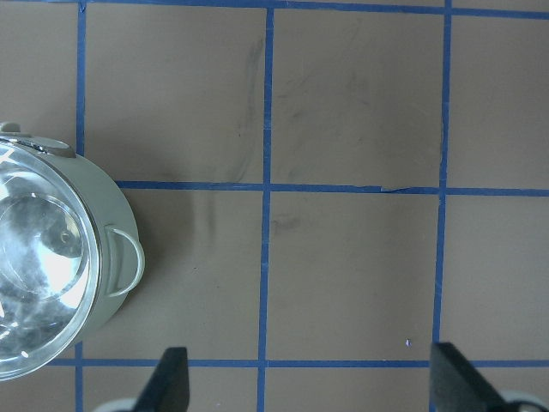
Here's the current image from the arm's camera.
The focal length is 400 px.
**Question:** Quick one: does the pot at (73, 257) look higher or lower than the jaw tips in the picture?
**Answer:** The pot at (73, 257) is higher in the picture.

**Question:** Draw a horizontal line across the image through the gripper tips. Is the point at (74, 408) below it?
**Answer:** Yes.

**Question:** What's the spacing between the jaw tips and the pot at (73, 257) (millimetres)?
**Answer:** It measures 403 millimetres.

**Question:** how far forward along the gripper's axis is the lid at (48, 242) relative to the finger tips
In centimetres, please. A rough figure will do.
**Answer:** 31 centimetres more.

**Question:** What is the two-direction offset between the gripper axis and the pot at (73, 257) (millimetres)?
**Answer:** It's 255 millimetres to the left and 32 millimetres down.

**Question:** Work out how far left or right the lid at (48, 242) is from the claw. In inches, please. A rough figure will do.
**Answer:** Something like 11 inches to the left.

